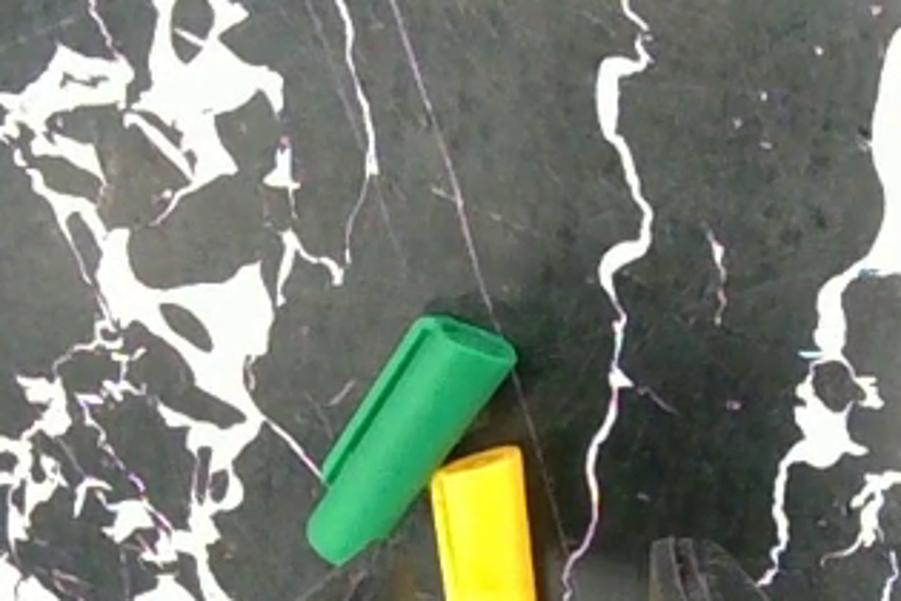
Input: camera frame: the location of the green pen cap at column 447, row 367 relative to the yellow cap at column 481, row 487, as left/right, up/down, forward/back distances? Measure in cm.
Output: 0.4 left, 1.6 up, 0.7 back
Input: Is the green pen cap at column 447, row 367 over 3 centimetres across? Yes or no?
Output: No.
